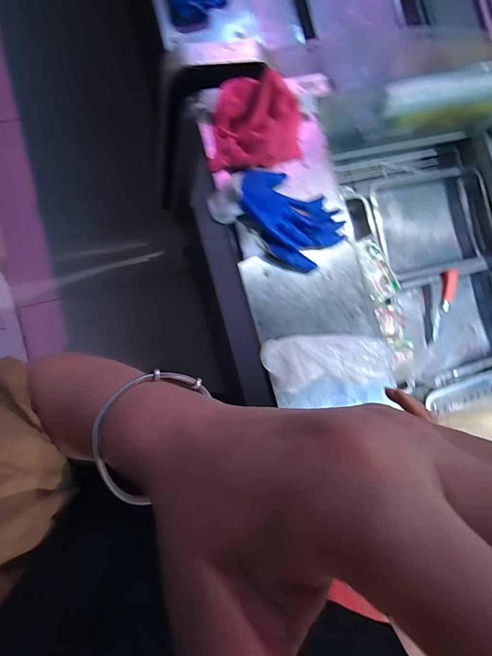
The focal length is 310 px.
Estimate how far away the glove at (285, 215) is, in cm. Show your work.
Edge pixels: (243, 171), (323, 249)
True size ≈ 20.0 cm
Size in pixels = √((323 − 243)² + (249 − 171)²) = 112 px
Distance = focal length × true size / size in pixels = 310 × 20.0 / 112 = 55.4 cm
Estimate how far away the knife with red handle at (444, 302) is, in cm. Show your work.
Edge pixels: (448, 270), (436, 340)
True size ≈ 21.3 cm
Size in pixels = √((448 − 436)² + (340 − 270)²) = 71 px
Distance = focal length × true size / size in pixels = 310 × 21.3 / 71 = 93.0 cm
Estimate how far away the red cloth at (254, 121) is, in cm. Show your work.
Edge pixels: (265, 70), (265, 168)
True size ≈ 17.4 cm
Size in pixels = 168 − 70 = 98 px
Distance = focal length × true size / size in pixels = 310 × 17.4 / 98 = 55.0 cm
